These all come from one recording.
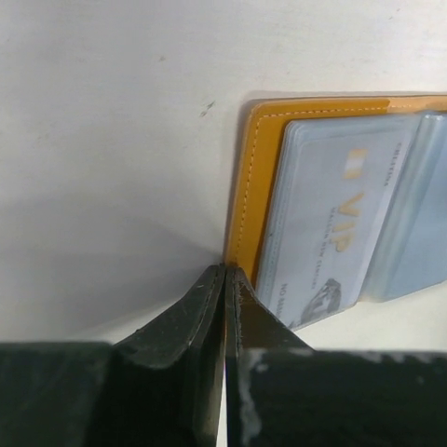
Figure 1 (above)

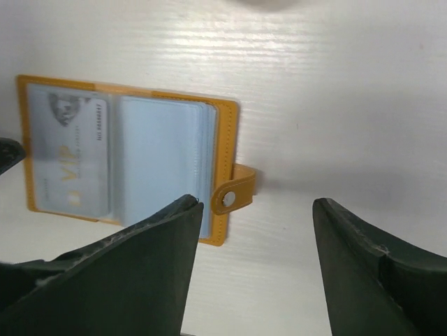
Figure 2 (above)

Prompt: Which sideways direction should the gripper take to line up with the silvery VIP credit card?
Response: left

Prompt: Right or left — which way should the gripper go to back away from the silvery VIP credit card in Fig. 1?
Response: left

